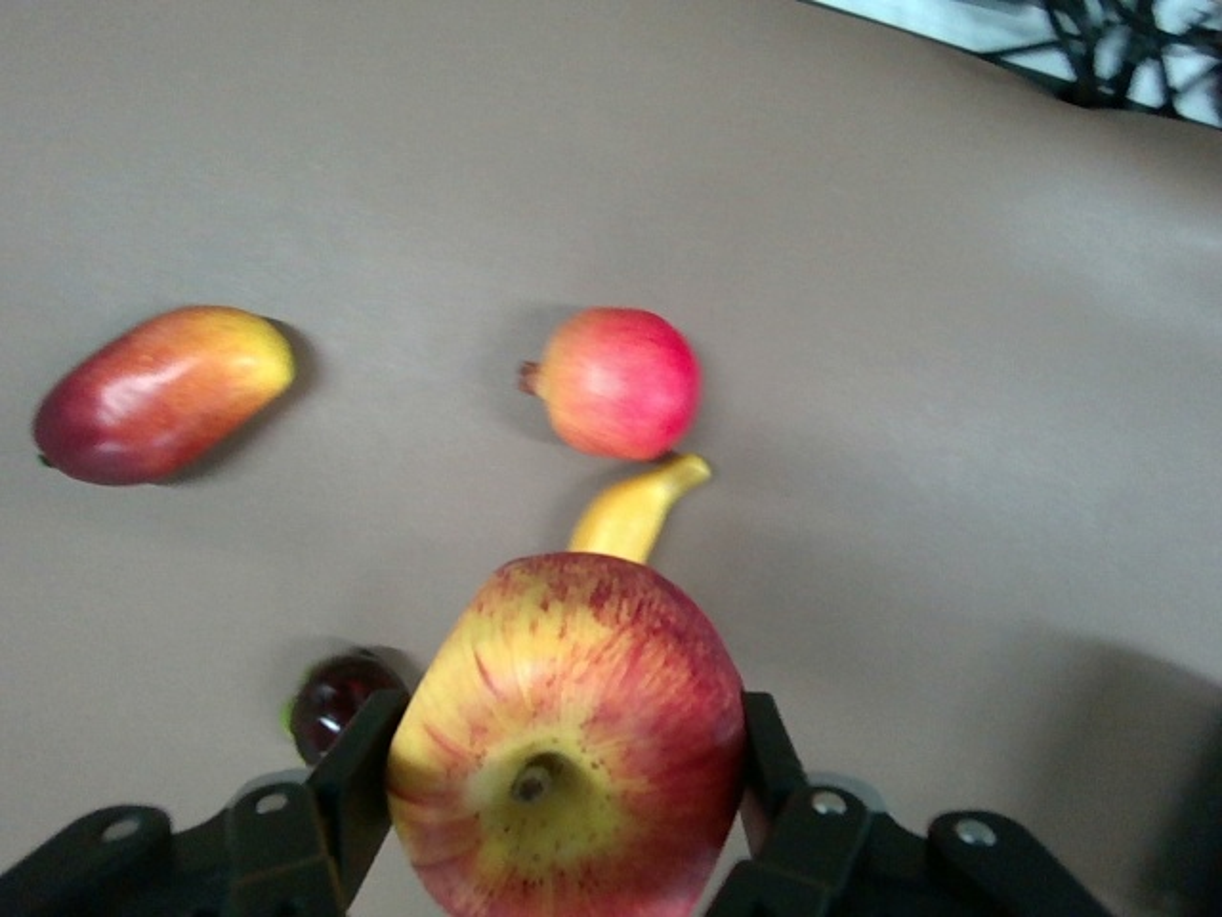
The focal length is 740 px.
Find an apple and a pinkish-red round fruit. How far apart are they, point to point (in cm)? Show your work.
Apple: pixel (566, 763), depth ≈ 12.8 cm
Pinkish-red round fruit: pixel (617, 373), depth ≈ 33.1 cm
Offset in the image plane ≈ 9.3 cm
Depth offset = 33.1 - 12.8 = 20.3 cm
Straight-line distance = √(offset in the image plane² + depth offset²) = √(9.3² + 20.3²) = 22.3 cm
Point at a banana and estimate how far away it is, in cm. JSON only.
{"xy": [621, 520], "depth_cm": 37.6}
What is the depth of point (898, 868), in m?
0.104
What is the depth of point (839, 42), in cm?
39.4
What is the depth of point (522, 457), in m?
0.402
